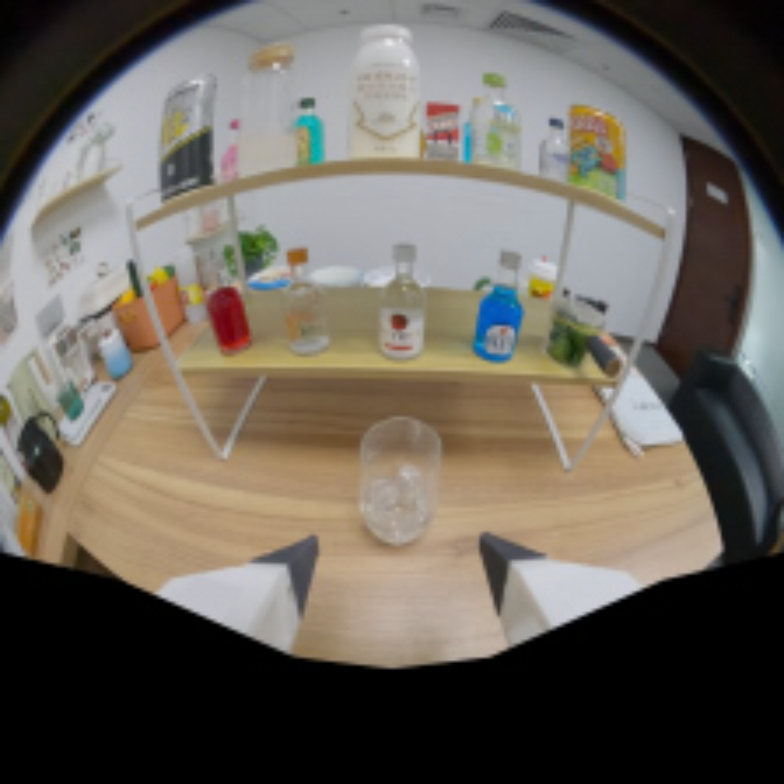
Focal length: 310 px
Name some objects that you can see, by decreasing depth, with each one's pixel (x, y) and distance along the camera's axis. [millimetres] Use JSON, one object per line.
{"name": "glass jar with leaves", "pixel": [260, 246], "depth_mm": 1237}
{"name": "two-tier wooden shelf", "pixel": [351, 316], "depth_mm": 339}
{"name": "clear glass cup", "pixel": [400, 460], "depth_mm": 286}
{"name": "red liquid bottle", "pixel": [229, 320], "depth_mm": 258}
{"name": "blue liquid bottle", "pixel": [498, 320], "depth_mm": 243}
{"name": "clear bottle with label", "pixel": [306, 302], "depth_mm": 243}
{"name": "clear bottle with label", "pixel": [404, 302], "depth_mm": 233}

